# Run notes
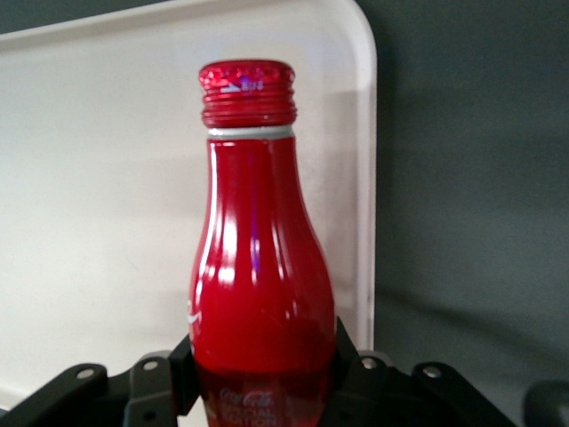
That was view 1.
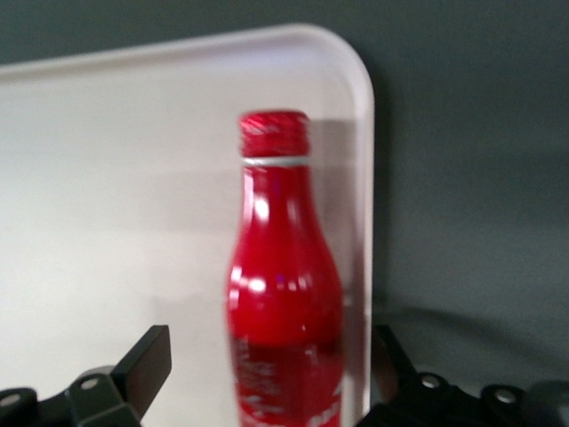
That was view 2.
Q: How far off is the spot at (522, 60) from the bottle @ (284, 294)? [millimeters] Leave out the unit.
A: 143
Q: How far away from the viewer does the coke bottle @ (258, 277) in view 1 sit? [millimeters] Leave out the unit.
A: 111
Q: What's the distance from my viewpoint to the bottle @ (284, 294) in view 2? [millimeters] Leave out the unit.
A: 140
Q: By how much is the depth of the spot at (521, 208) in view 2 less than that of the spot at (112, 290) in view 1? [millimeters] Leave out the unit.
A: 74
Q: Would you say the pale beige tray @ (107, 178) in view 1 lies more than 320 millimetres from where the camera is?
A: No.
